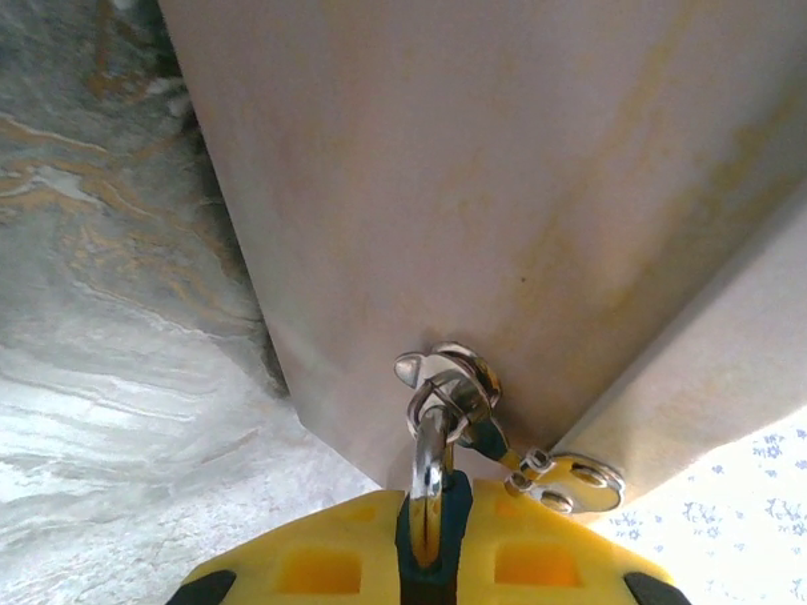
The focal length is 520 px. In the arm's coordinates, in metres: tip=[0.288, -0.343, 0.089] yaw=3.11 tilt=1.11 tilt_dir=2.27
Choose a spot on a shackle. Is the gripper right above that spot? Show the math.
Shackle: pixel (430, 453)
Where the gripper would land: (156, 305)
Error right in the picture ≈ 0.007 m
Error up in the picture ≈ 0.021 m (as if seen from straight overhead; perspective puts the point's pixel below the landing spot)
Picture right, in the arm's axes = (cos(yaw), sin(yaw)) = (cos(3.11), sin(3.11)) = (-1.000, 0.032)
Picture up, in the arm's axes = (-sin(yaw), cos(yaw)) = (-0.032, -1.000)
Move = error right * picture right + error up * picture up = 0.007 * (-1.000, 0.032) + 0.021 * (-0.032, -1.000) = (-0.008, -0.021) m
Target = tip + move = (0.288, -0.343) + (-0.008, -0.021) = (0.280, -0.364) m
Length of the move = sqrt((-0.008)^2 + (-0.021)^2) = 0.022 m
Lined up (within 0.02 m)? 0.022 >= 0.02, so no
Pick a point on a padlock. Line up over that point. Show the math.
Padlock: pixel (433, 533)
Where the gripper would land: (156, 305)
Error right in the picture ≈ -0.002 m
Error up in the picture ≈ 0.021 m (as if seen from straight overhead; perspective puts the point's pixel below the landing spot)
Picture right, in the arm's axes = (cos(yaw), sin(yaw)) = (cos(3.11), sin(3.11)) = (-1.000, 0.032)
Picture up, in the arm's axes = (-sin(yaw), cos(yaw)) = (-0.032, -1.000)
Move = error right * picture right + error up * picture up = -0.002 * (-1.000, 0.032) + 0.021 * (-0.032, -1.000) = (0.001, -0.021) m
Target = tip + move = (0.288, -0.343) + (0.001, -0.021) = (0.289, -0.364) m
Length of the move = sqrt(0.001^2 + (-0.021)^2) = 0.021 m
Already lined up (within 0.02 m)? 0.021 >= 0.02, so no
